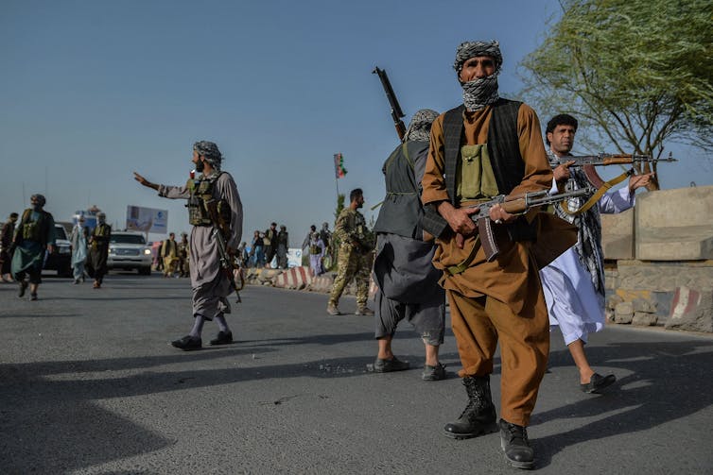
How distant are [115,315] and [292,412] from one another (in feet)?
19.9

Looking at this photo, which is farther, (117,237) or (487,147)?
(117,237)

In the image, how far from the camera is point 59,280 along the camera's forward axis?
19250mm

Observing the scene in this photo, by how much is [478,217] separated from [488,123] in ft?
1.66

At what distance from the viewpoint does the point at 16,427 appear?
3.15 m

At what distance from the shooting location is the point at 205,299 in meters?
5.94

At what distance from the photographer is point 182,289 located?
1578 centimetres

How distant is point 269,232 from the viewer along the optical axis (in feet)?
85.2

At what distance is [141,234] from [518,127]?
2556 cm

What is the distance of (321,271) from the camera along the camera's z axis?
19781 mm

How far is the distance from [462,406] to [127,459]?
1.99 m

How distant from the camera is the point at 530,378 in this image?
2781mm

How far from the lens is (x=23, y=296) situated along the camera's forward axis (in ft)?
38.3

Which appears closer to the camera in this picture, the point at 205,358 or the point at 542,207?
the point at 542,207

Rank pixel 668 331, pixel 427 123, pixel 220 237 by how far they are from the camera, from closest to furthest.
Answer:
pixel 427 123
pixel 220 237
pixel 668 331

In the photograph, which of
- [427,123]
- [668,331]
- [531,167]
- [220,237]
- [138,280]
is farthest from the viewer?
[138,280]

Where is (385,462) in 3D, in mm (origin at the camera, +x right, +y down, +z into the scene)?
(129, 1003, 2699)

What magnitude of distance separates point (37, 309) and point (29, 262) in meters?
1.92

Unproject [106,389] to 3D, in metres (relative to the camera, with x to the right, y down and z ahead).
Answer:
(-1.69, 1.03, 4.09)

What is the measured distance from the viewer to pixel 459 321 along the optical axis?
3158 mm

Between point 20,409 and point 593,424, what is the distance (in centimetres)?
327

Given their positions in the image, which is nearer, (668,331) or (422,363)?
(422,363)

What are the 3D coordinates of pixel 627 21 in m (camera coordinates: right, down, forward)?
(7.46, -5.97, 16.69)
